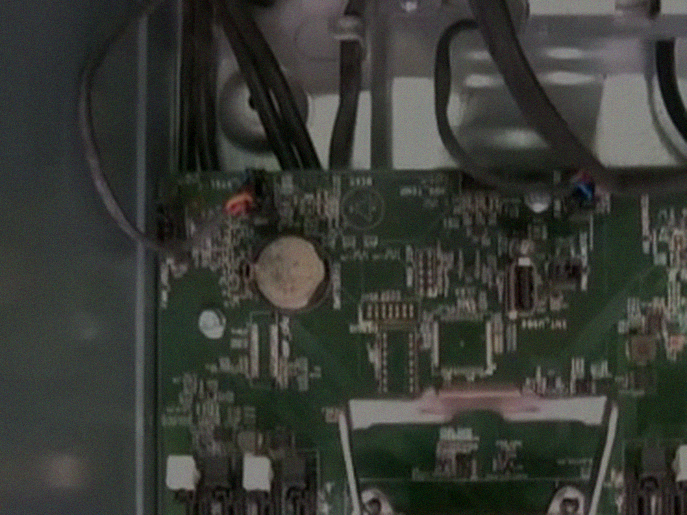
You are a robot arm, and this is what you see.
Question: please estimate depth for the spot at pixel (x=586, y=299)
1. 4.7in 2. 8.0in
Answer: 2

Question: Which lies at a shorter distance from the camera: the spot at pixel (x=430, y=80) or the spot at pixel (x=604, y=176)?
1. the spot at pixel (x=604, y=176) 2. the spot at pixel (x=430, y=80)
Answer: 1

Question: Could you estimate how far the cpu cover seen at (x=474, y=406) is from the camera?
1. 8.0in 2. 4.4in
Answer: 1

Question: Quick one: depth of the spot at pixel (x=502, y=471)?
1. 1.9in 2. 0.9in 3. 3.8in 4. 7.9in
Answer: 4

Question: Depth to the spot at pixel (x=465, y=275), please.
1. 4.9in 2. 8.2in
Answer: 2

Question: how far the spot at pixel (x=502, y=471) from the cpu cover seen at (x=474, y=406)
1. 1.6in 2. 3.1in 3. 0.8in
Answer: 3

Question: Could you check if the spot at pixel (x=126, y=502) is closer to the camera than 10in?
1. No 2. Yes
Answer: 2

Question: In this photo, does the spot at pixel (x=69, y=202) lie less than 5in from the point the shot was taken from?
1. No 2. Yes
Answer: 1

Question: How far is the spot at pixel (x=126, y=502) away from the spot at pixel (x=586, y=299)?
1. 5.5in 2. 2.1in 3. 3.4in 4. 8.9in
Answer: 1

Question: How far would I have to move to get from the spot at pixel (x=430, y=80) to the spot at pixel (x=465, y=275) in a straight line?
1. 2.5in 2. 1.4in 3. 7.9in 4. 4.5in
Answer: 1

